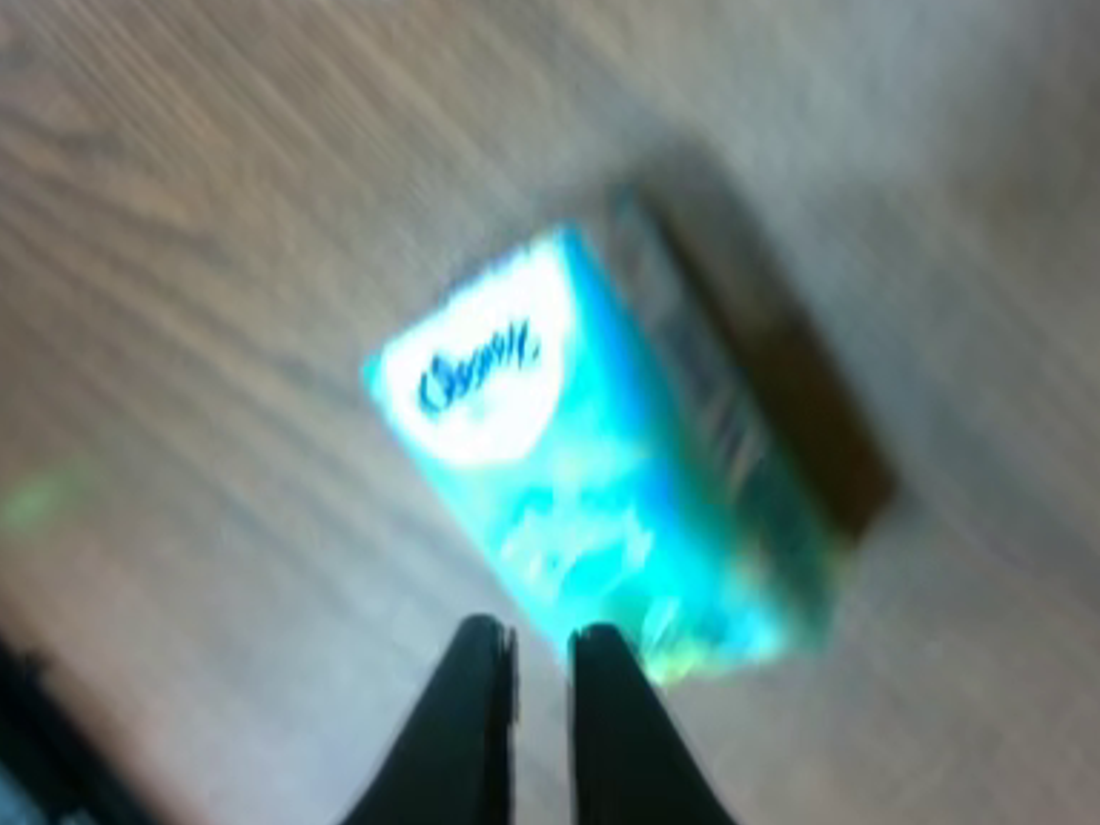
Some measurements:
I'm curious how wide the snack bag @ (560, 393) is. Answer in centimetres. Round it. Spell it out.
Answer:
five centimetres
Looking at this picture, how long is the snack bag @ (560, 393), in centimetres? Round it. Spell it out.
Answer:
seven centimetres
Camera distance of the snack bag @ (560, 393), in centimetres? Round it. Spell it out.
Answer:
fourteen centimetres
